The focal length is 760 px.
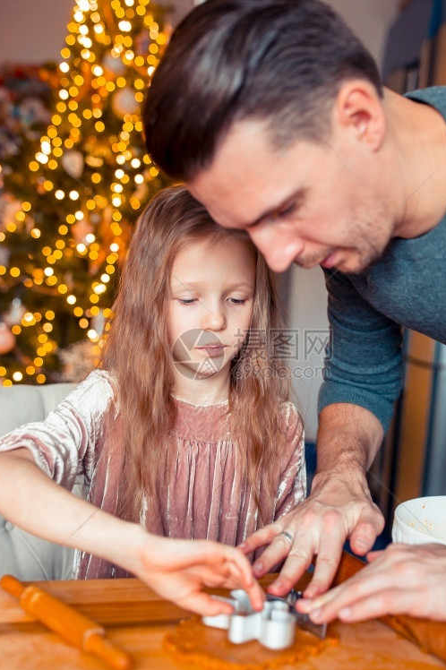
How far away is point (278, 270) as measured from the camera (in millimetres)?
850

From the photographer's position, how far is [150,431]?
47.9 inches

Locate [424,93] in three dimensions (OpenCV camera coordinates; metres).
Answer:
(0.25, -0.30, 0.96)

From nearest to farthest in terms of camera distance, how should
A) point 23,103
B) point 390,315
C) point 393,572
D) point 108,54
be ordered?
point 393,572
point 390,315
point 108,54
point 23,103

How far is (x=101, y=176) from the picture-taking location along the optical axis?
3.01 meters

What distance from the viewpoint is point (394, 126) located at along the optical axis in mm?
874

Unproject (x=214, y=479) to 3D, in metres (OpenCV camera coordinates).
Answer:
(-0.01, 0.24, 1.27)

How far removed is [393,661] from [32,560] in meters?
0.67

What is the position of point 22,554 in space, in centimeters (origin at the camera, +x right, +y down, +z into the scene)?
(-30, 33, 115)

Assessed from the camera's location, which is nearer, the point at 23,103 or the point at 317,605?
the point at 317,605

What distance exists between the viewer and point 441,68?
337cm

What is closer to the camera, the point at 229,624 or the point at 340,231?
the point at 229,624

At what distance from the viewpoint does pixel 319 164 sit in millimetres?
774

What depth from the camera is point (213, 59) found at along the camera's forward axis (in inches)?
28.5

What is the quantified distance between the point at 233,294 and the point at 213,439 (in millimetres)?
271

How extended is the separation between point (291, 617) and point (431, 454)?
8.92ft

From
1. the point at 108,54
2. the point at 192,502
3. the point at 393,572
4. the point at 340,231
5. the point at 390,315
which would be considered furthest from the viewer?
the point at 108,54

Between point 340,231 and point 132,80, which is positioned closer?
point 340,231

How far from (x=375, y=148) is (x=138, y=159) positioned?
222 cm

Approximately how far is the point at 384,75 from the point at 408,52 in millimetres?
466

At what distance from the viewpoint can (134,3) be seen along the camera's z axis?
9.72ft

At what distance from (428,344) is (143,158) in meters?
1.46

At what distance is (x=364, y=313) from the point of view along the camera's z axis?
120cm
